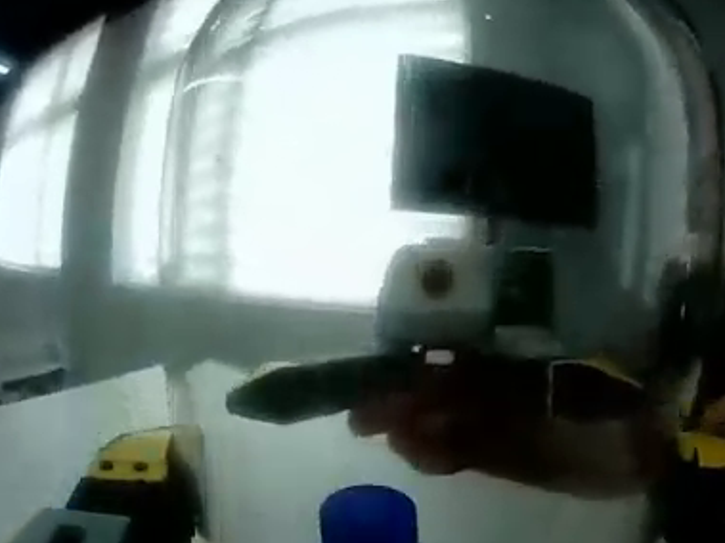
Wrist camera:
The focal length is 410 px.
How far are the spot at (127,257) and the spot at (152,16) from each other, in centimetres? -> 146.4 centimetres
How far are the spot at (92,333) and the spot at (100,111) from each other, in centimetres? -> 129.2 centimetres
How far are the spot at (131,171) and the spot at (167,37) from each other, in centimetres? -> 78.2 centimetres
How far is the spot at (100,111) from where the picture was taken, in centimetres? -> 195.2 centimetres
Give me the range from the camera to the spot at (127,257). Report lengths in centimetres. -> 182.1 centimetres
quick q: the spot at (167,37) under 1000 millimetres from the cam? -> no
